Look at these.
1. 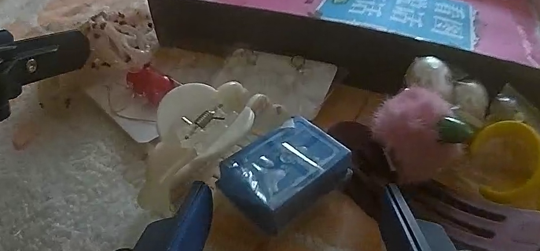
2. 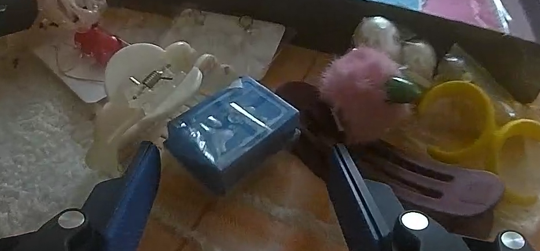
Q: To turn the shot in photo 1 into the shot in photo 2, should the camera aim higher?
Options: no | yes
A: no
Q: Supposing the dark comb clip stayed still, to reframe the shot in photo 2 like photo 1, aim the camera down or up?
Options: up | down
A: up
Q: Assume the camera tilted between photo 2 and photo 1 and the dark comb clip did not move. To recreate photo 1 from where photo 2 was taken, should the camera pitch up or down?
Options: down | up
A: up
